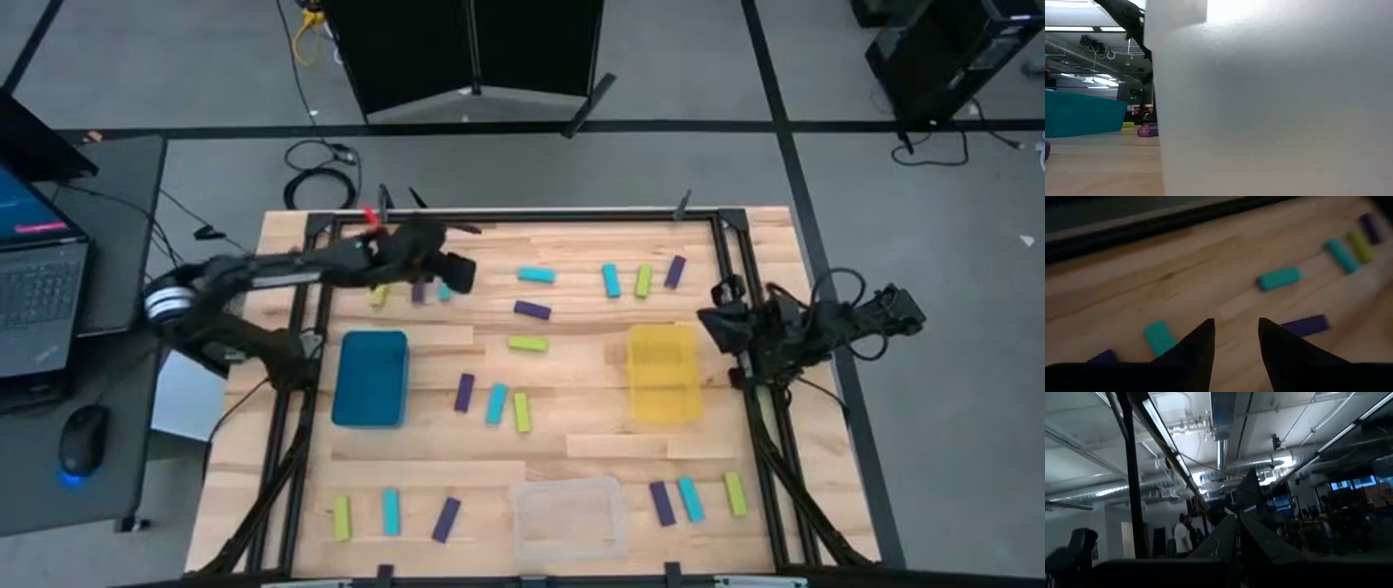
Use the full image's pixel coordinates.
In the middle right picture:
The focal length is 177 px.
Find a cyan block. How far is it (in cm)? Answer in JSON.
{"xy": [1158, 338], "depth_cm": 19.3}
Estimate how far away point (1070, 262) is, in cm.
20.3
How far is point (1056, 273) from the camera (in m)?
0.196
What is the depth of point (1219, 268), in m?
0.250
